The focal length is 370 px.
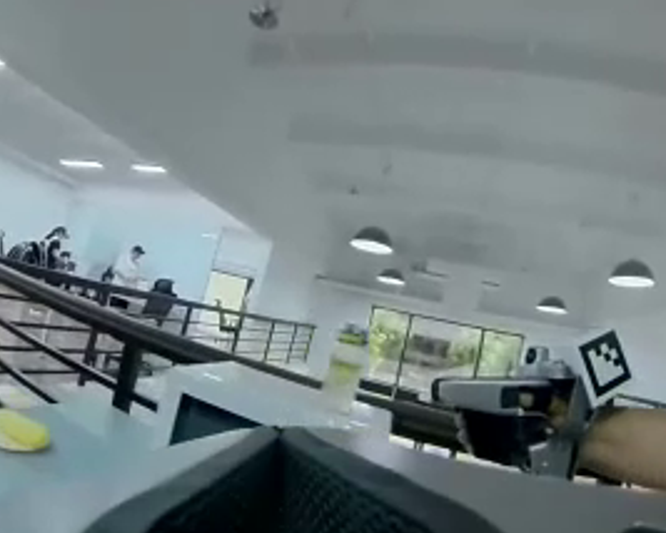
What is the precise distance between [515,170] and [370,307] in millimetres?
3140

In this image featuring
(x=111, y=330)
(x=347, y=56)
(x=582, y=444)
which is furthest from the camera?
(x=347, y=56)

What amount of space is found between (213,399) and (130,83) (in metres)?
2.732

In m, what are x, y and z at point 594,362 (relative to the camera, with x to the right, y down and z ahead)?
(0.245, 0.090, 0.321)

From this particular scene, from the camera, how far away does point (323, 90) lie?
384.5 cm

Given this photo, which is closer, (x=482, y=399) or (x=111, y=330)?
(x=482, y=399)

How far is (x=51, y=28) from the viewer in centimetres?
163.8

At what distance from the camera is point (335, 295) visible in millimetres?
6354

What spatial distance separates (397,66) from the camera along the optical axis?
333.5cm

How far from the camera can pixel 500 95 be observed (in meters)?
3.416

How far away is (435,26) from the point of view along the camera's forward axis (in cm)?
280.1

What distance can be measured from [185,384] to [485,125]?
4.141m

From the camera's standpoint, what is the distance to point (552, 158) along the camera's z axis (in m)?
4.099

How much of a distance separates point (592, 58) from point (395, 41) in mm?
1712

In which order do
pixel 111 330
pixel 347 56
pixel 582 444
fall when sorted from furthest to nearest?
1. pixel 347 56
2. pixel 111 330
3. pixel 582 444

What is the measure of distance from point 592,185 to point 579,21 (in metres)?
2.486

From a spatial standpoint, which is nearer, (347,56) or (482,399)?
(482,399)

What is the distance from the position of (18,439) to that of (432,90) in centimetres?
404.1

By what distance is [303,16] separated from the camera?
113.39 inches

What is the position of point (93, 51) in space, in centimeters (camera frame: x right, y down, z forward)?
(-158.2, -147.3, 199.0)

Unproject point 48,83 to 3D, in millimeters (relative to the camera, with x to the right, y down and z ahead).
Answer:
(-1745, -1153, 1781)

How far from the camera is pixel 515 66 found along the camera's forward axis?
3.019m
